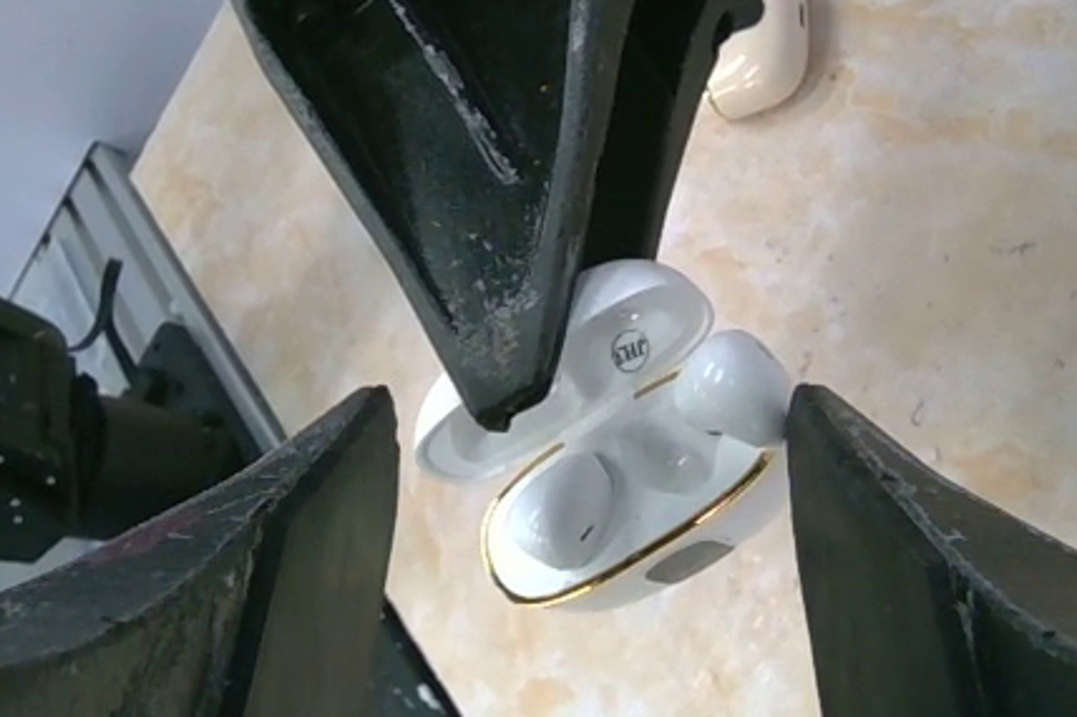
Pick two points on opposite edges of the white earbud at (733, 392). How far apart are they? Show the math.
Actual span ~ 1.5 cm
Opposite edges: (722, 432), (750, 336)
Apparent span = sqrt((750 - 722)**2 + (432 - 336)**2) = 100 px
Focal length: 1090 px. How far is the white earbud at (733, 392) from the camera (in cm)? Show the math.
Depth = focal length * actual span / apparent span = 1090 * 1.5 / 100 = 16.4 cm
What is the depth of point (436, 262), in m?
0.165
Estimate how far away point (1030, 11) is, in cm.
31.1
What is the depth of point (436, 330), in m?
0.163
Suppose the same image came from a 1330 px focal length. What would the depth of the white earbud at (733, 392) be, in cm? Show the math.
Depth = focal length * actual span / apparent span = 1330 * 1.5 / 100 = 19.9 cm
